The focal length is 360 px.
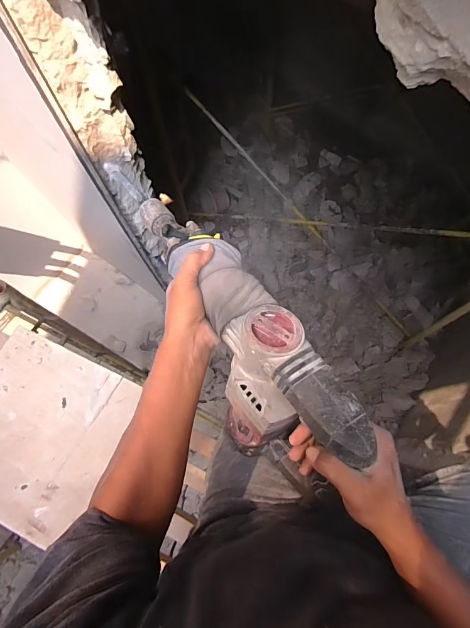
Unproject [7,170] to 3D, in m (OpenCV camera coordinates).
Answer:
(-1.240, -0.778, 1.936)

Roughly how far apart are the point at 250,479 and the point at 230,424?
104mm

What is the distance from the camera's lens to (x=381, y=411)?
2.318 metres

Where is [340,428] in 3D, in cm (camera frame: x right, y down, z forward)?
(10.2, 11.1, 34.5)

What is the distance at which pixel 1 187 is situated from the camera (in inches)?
76.95

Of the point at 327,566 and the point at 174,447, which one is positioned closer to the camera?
the point at 327,566

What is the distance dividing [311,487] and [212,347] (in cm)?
21.8

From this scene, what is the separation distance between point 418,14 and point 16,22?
744mm

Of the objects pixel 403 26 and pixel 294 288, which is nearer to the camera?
pixel 403 26

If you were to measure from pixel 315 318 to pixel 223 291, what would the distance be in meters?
2.276

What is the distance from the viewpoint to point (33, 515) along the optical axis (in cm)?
64.1

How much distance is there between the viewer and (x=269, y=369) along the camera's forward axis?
391 millimetres

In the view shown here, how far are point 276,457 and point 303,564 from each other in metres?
0.165

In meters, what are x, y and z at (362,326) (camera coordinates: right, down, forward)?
(0.920, 0.088, 2.560)

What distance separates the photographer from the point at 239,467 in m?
0.572

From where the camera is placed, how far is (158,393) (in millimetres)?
411

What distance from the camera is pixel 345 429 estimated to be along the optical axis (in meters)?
0.346

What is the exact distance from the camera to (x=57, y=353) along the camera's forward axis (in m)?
0.750

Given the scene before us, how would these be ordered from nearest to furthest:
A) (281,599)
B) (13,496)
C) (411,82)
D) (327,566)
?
(281,599)
(327,566)
(411,82)
(13,496)

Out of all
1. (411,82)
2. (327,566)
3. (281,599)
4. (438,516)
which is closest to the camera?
(281,599)

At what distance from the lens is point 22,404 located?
0.717 meters

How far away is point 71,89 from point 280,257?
220.0cm

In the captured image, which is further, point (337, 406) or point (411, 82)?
point (411, 82)
